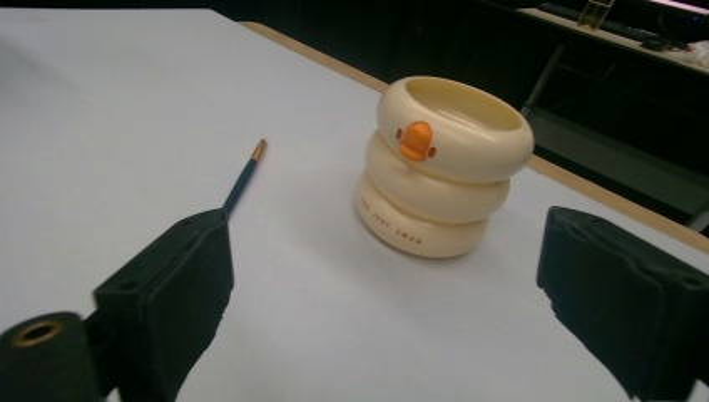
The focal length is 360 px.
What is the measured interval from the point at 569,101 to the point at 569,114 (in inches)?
2.32

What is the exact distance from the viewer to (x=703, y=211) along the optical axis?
1.38 m

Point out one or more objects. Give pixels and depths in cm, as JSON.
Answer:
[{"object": "orange duck bill", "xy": [415, 141], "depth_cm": 20.3}]

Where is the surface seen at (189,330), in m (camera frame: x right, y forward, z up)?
(-0.032, 0.070, -0.025)

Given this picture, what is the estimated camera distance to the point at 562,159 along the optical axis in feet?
5.65

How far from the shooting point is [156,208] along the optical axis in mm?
239

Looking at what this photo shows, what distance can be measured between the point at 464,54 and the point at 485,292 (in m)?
1.86

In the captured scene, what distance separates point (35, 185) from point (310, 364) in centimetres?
20.9

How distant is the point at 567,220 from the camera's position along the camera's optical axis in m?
0.08

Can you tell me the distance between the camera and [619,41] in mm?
1035

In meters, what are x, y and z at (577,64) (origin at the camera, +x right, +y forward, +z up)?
(0.938, 1.512, 0.571)

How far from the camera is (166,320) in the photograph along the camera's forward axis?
62 millimetres

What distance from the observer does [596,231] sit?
76mm

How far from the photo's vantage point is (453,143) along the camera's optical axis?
20.0 centimetres

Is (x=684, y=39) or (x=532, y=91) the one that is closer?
(x=684, y=39)

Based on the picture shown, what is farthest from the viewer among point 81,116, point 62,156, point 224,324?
point 81,116

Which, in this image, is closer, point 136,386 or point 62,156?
point 136,386

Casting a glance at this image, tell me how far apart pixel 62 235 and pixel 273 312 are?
129 mm
